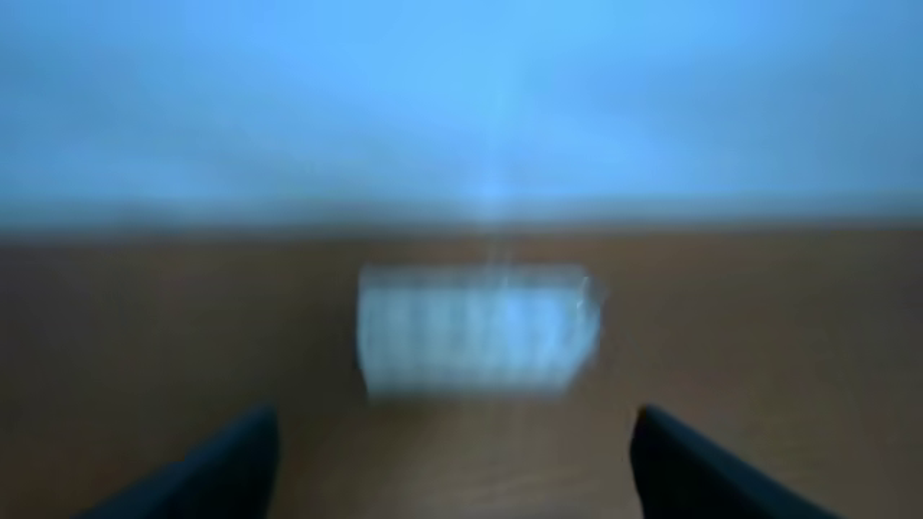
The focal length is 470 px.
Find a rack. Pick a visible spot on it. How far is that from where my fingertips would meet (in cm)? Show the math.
Where the fingertips would meet: at (453, 433), depth: about 9.7 cm
Rack: at (476, 330), depth: about 34.8 cm
Forward = object depth - fingertip depth = 34.8 - 9.7 = 25.1 cm
Right of the fingertips: about 1.7 cm
Down from the fingertips: about 1.6 cm
Total distance = sqrt(forward^2 + right^2 + down^2) = sqrt(25.1^2 + 1.7^2 + 1.6^2) = 25.2 cm
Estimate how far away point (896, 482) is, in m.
0.388
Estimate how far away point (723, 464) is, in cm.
7.3
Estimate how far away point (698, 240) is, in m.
0.501
